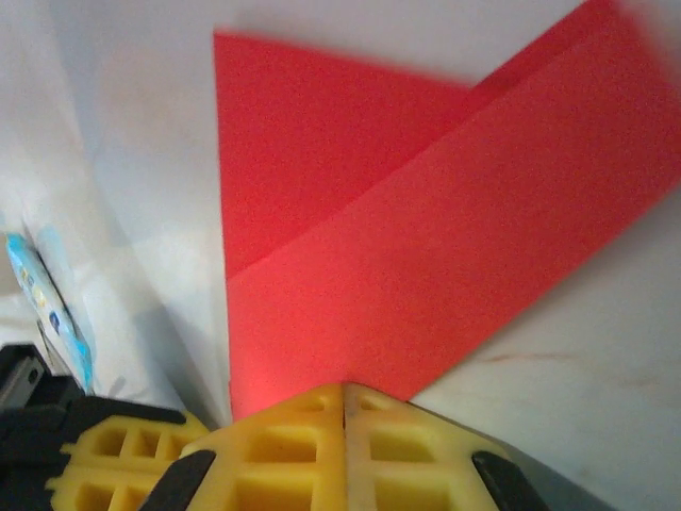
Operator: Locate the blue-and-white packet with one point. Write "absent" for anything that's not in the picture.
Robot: [42, 293]
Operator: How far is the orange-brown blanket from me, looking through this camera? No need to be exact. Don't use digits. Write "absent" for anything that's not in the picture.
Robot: absent
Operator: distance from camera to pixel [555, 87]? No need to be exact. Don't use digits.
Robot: Two inches
